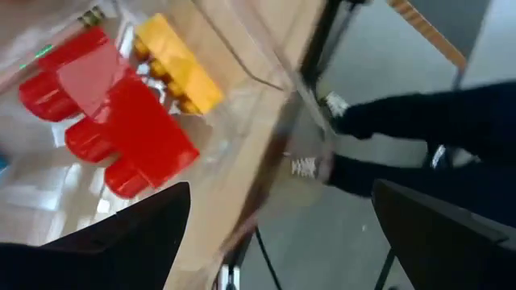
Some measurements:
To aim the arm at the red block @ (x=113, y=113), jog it 98mm left and 22mm up.
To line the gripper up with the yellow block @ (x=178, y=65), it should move 64mm left and 48mm up.
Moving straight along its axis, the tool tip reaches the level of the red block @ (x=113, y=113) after 56mm.
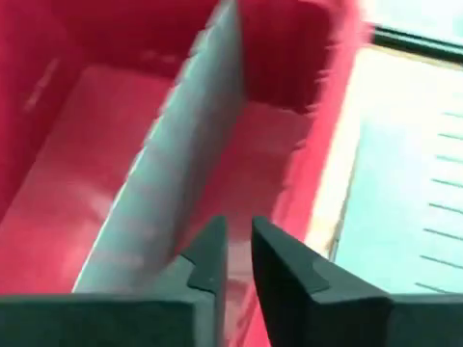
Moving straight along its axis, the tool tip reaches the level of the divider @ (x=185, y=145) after 197mm.
